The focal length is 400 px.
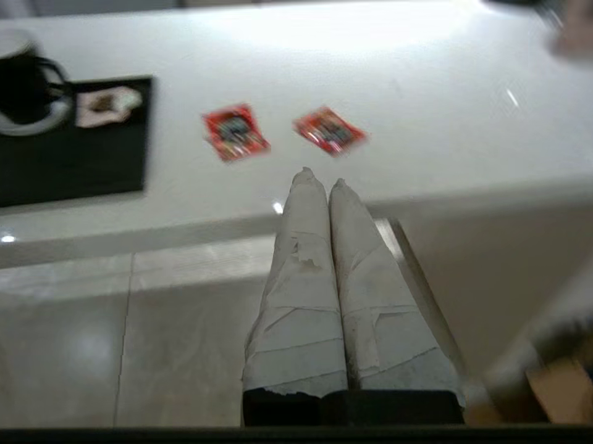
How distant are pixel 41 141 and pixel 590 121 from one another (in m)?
0.76

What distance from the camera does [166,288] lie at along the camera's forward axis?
1.36 metres

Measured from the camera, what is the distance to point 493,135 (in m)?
0.55

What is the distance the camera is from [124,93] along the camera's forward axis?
57.1cm

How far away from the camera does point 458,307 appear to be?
1196 mm

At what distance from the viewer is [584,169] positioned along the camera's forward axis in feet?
1.67

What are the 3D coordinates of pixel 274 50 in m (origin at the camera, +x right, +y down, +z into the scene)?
(-0.037, -0.301, 0.700)

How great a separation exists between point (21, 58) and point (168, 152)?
0.20 metres

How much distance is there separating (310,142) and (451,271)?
0.85 metres

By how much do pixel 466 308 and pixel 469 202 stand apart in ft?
2.52

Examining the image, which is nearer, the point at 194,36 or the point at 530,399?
the point at 194,36

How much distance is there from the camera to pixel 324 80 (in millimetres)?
634

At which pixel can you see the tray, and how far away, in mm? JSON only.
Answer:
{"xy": [18, 172], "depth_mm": 471}

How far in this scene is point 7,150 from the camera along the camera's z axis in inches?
19.63

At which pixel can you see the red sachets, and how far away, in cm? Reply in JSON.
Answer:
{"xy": [235, 131], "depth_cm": 52.2}

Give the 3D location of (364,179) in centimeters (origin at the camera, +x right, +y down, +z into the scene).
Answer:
(8.3, -5.1, 48.0)

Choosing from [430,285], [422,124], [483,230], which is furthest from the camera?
[430,285]

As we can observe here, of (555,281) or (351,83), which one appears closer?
(351,83)

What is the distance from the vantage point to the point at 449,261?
3.978ft
